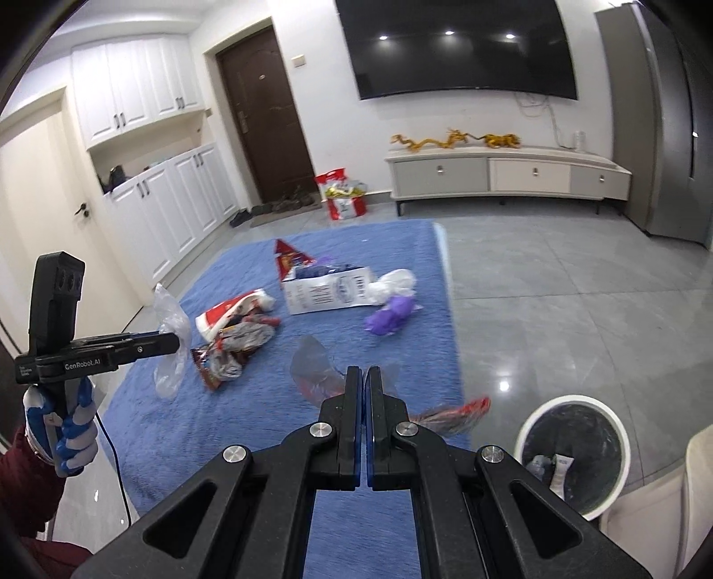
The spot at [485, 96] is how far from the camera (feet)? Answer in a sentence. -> I'd estimate 4.3 ft.
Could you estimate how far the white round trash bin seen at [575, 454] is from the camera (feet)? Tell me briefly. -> Maybe 1.3 ft.
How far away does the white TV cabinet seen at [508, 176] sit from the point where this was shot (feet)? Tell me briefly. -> Roughly 4.7 ft.
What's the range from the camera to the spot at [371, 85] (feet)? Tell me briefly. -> 4.5 ft, roughly.
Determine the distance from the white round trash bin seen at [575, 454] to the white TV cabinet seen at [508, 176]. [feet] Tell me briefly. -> About 5.2 ft, straight-line.
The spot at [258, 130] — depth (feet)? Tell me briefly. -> Roughly 7.5 ft.
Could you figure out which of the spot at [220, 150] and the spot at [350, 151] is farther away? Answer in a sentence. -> The farther one is the spot at [220, 150].
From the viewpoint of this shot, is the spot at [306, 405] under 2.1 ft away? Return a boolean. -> true
